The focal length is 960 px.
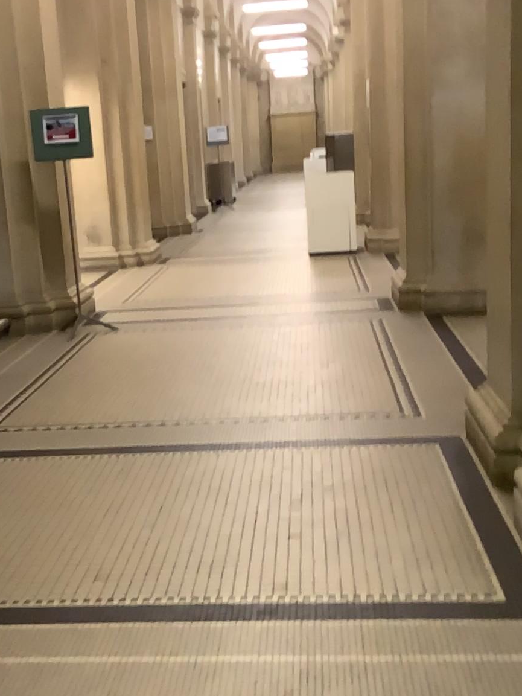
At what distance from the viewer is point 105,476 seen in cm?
434

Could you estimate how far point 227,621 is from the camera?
2999 millimetres

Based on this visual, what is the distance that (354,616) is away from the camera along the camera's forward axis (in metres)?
2.99

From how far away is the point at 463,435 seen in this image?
4.60m

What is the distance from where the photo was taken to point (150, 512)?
154 inches

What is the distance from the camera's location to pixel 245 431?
488 centimetres

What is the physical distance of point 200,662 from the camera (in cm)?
277

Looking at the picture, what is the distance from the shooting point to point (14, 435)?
4903 millimetres

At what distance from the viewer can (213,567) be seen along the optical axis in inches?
133
